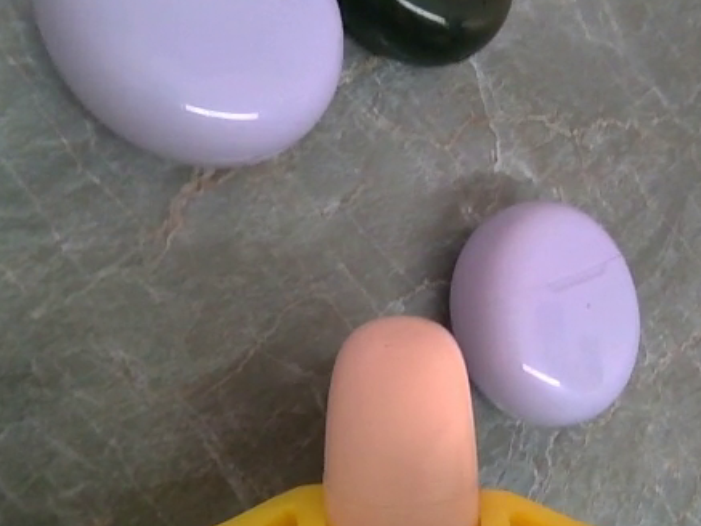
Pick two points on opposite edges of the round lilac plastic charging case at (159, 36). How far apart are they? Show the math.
Actual size ≈ 4.7 cm
Edge pixels: (42, 36), (342, 36)
Apparent size = 342 - 42 = 300 px
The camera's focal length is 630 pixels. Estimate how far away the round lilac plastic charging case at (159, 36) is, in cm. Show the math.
Distance = focal length × actual size / apparent size = 630 × 4.7 / 300 = 9.9 cm
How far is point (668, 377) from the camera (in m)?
0.181
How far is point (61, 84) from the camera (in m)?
0.101
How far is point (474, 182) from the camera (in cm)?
15.0
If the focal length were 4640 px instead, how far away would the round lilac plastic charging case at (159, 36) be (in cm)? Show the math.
Distance = focal length × actual size / apparent size = 4640 × 4.7 / 300 = 72.7 cm
